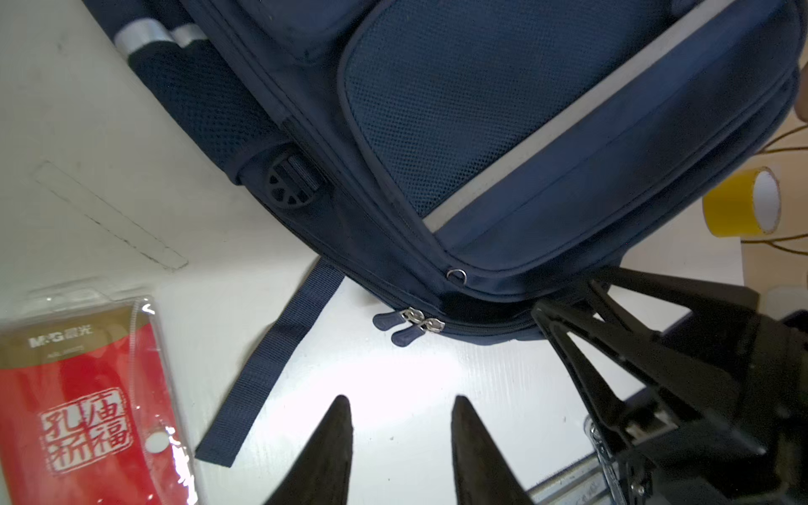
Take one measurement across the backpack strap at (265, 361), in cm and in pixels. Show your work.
Real size ≈ 2.3 cm
Edge pixels: (252, 353), (281, 371)
Size in the image = √((281 − 252)² + (371 − 353)²) = 34 px
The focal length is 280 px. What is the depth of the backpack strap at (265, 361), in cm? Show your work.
Distance from the camera = focal length × real size ÷ size in the image = 280 × 2.3 ÷ 34 = 18.9 cm
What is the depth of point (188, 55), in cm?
15.5
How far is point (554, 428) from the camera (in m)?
0.301
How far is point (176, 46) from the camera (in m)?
0.152
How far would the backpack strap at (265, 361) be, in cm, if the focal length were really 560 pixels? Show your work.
Distance from the camera = focal length × real size ÷ size in the image = 560 × 2.3 ÷ 34 = 37.9 cm
